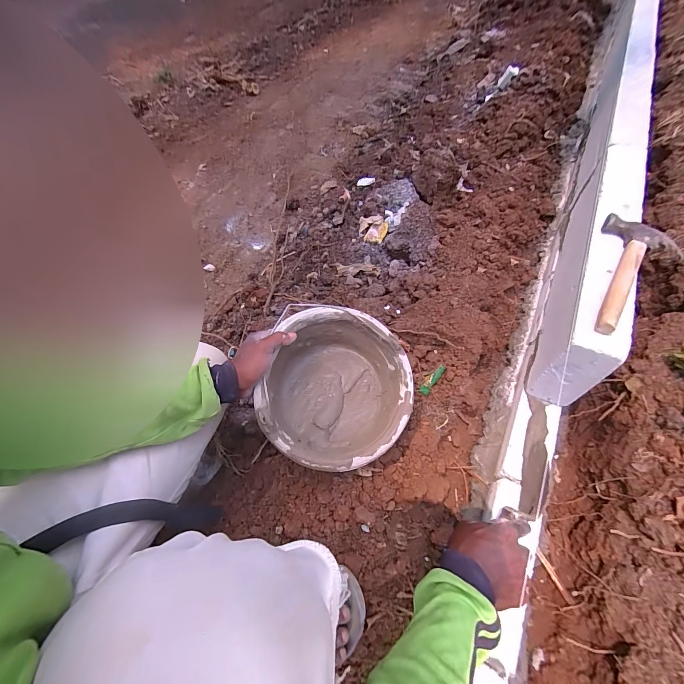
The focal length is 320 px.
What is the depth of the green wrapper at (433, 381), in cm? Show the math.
Edge pixels: (442, 364), (422, 394)
Actual size: about 7.4 cm
Apparent size = sqrt((442 - 422)^2 + (394 - 364)^2) = 36 px
Distance from the camera = focal length * actual size / apparent size = 320 * 7.4 / 36 = 65.8 cm
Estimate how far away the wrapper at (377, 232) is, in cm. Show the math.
Edge pixels: (385, 221), (370, 243)
Actual size: about 8.6 cm
Apparent size = sqrt((385 - 370)^2 + (243 - 221)^2) = 27 px
Distance from the camera = focal length * actual size / apparent size = 320 * 8.6 / 27 = 101.9 cm
